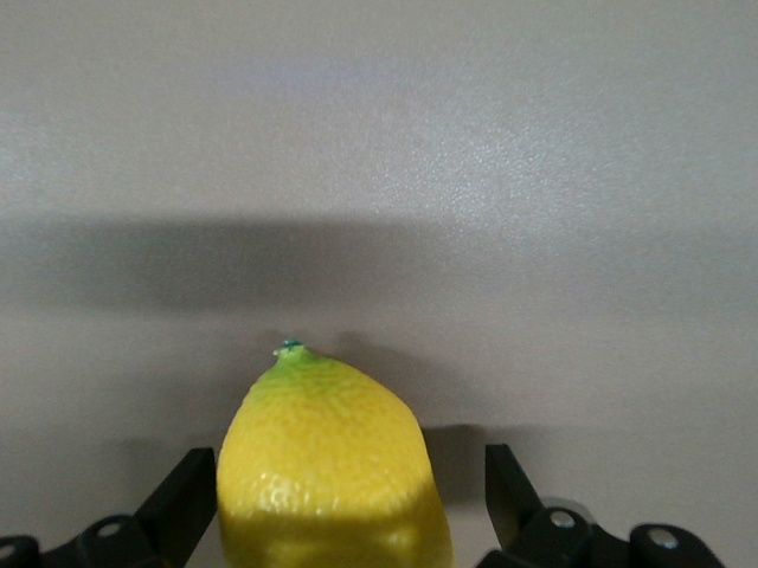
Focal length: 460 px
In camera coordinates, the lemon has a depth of 10.6 cm.
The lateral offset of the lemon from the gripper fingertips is 0.3 cm left.
